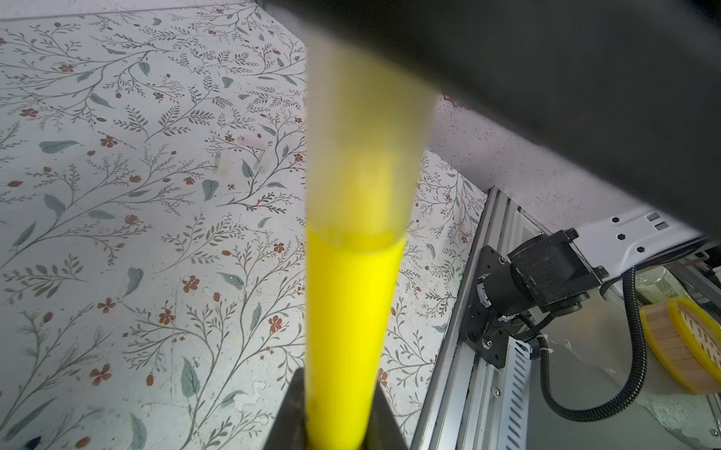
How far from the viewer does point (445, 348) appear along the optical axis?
0.38 metres

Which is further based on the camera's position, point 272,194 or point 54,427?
point 272,194

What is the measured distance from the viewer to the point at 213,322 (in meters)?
0.26

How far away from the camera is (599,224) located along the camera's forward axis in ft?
1.12

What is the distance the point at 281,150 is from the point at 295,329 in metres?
0.26

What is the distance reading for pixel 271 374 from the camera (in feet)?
0.87

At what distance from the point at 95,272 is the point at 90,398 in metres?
0.10

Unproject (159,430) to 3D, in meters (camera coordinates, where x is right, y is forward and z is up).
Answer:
(-0.161, 0.206, -0.155)

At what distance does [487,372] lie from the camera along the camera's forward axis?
386 millimetres

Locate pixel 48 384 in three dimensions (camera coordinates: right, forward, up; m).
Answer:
(-0.239, 0.188, -0.115)

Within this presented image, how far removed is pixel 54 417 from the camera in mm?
182

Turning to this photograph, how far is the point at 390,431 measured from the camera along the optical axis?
0.212ft

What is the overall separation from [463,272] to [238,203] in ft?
1.22

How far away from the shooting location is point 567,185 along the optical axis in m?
0.61

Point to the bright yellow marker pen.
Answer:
[346,322]

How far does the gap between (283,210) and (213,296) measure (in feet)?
0.46

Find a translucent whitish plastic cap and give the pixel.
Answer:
(362, 154)

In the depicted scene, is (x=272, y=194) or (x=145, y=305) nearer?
(x=145, y=305)

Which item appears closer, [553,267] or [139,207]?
[139,207]
